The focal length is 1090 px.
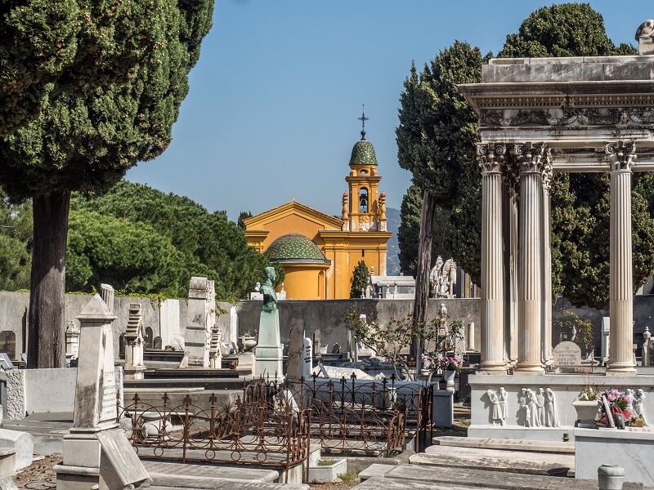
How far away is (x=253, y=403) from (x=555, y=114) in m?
7.38

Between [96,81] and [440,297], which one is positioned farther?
[440,297]

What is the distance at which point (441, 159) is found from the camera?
34125 millimetres

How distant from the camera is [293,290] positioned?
78.9 metres

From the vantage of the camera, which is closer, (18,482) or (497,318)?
(18,482)

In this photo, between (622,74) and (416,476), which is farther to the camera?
(622,74)

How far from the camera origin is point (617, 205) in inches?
742

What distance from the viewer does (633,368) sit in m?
18.3

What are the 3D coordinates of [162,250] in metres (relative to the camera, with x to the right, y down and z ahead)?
(-7.34, 0.24, 48.47)

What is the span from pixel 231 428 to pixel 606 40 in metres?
22.7

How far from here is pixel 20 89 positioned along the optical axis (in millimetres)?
12875

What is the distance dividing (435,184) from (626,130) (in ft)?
51.3

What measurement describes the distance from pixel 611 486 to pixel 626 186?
8787mm

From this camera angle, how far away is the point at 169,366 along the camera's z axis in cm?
2875

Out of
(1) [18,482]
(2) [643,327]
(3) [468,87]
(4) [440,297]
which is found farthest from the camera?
(4) [440,297]

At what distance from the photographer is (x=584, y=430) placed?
14422 mm

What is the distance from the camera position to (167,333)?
138ft

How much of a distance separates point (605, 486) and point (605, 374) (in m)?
7.61

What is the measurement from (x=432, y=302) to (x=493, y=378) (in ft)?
99.0

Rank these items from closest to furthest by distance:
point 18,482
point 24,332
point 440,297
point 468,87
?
point 18,482
point 468,87
point 24,332
point 440,297

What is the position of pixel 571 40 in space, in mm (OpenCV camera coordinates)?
(7523, -6292, 33406)

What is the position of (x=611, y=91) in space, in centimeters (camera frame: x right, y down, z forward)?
(486, -264, 1861)

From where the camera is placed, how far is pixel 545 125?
62.1 ft
